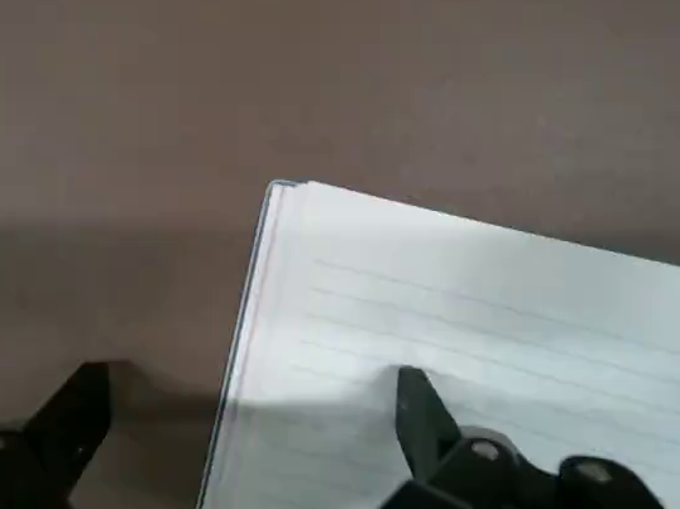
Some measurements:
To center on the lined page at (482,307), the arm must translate right.
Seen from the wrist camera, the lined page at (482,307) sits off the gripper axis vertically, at 2.5 cm up.
